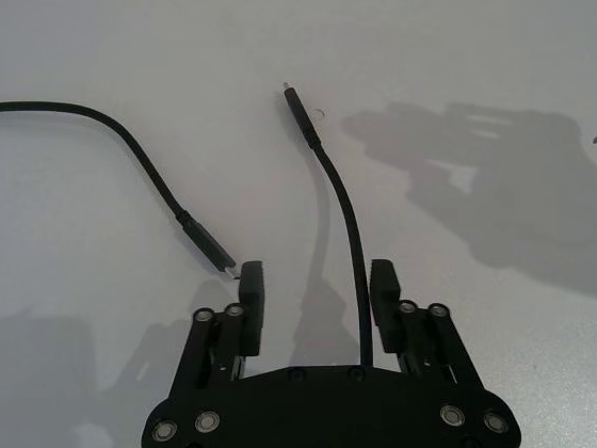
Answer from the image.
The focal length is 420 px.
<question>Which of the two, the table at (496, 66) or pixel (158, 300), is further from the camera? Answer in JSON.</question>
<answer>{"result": "table at (496, 66)"}</answer>
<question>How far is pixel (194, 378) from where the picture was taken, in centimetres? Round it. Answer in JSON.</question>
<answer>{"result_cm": 12}</answer>
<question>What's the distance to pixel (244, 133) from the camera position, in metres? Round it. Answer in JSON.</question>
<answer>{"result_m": 0.22}</answer>
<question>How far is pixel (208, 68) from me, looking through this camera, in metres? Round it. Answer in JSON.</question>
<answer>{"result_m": 0.24}</answer>
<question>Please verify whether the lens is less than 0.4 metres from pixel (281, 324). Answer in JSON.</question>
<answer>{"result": true}</answer>
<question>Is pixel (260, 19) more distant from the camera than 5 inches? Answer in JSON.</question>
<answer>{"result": true}</answer>
